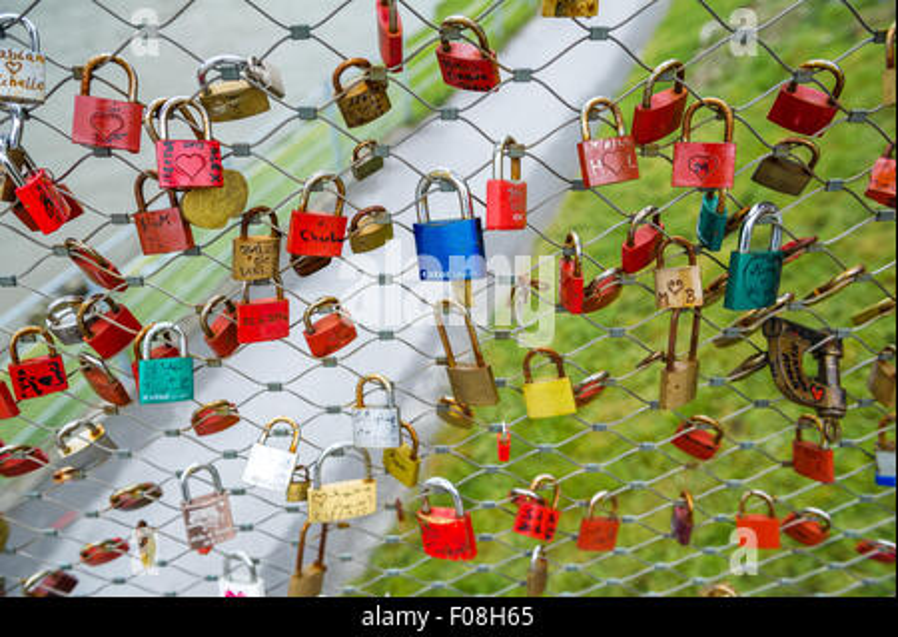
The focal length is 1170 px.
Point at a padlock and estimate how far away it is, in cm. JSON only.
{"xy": [757, 264], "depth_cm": 80.3}
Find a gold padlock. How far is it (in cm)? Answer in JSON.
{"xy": [681, 370], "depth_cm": 84.7}
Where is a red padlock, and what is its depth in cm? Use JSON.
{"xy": [108, 112], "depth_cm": 75.6}
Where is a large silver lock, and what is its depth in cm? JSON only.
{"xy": [376, 418], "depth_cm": 82.5}
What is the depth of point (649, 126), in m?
0.78
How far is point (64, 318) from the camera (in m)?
0.84
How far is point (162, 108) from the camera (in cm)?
76.1
